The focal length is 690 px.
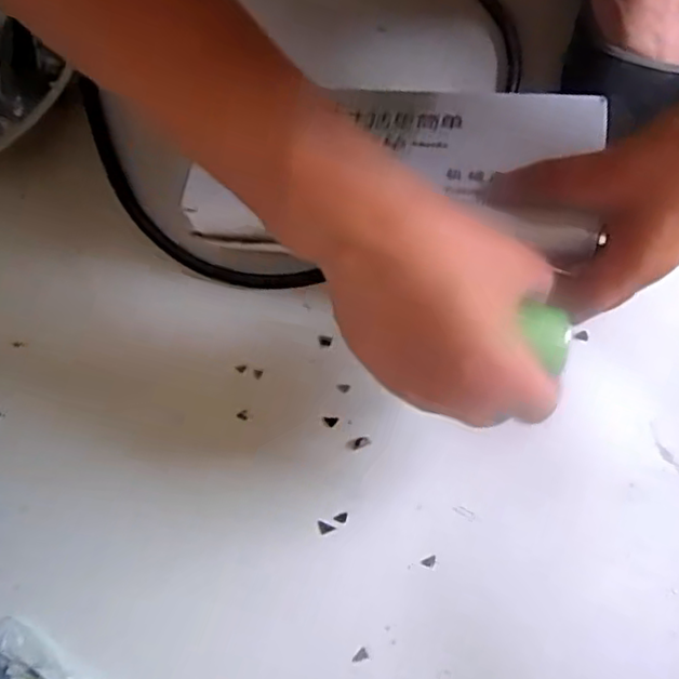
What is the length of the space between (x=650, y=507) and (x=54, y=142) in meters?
0.428

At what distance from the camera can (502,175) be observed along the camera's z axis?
34.6cm

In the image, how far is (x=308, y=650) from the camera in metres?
0.388

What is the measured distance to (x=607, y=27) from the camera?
15.76 inches

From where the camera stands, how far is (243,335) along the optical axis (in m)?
0.428

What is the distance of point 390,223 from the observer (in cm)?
24.9

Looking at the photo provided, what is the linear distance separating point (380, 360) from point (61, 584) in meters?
0.243

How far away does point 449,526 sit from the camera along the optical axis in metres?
0.392

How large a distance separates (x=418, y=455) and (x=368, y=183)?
7.94 inches

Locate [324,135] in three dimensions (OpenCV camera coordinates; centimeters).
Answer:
(-0.4, -6.9, 24.1)

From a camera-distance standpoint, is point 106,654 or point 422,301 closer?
point 422,301

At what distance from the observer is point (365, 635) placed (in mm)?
387

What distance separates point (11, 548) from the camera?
16.21 inches

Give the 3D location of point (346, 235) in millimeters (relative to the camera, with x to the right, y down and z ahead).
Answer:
(3, -37, 248)

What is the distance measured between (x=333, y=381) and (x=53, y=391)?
166 mm

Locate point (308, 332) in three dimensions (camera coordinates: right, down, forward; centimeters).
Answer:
(-1.7, -0.4, 42.4)

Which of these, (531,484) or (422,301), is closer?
(422,301)

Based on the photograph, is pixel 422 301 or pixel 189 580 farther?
pixel 189 580

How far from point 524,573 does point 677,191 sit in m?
0.224

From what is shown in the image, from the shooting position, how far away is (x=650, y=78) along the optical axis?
402mm

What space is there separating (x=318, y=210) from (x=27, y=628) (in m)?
0.304
